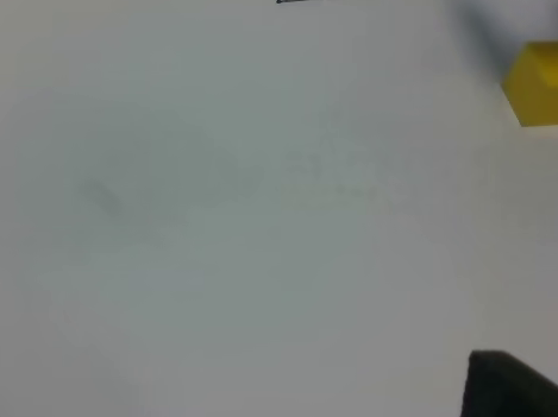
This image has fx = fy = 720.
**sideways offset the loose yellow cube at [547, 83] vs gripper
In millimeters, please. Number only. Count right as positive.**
200

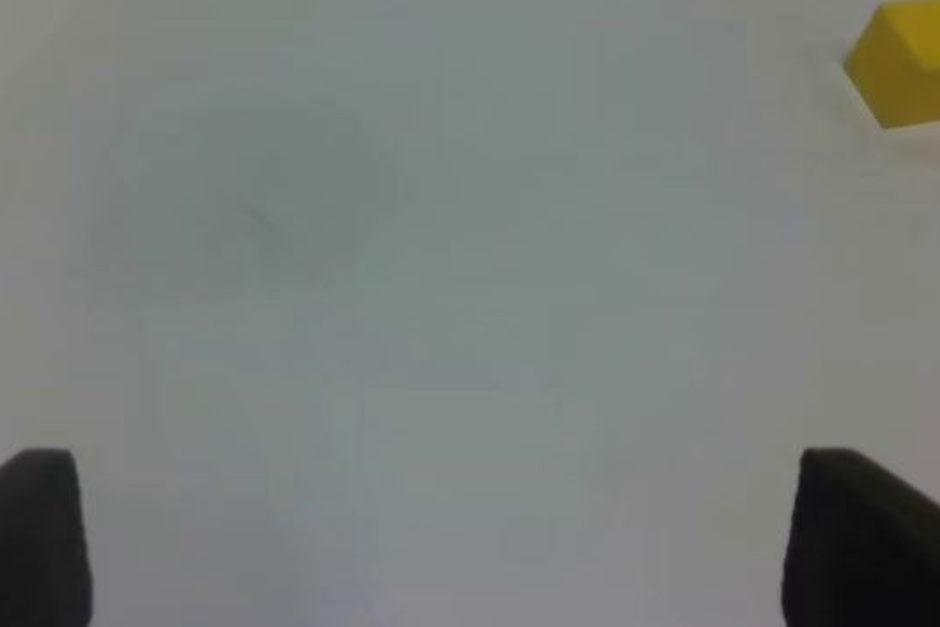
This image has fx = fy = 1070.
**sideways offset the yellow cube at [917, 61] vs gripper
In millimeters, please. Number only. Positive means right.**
200

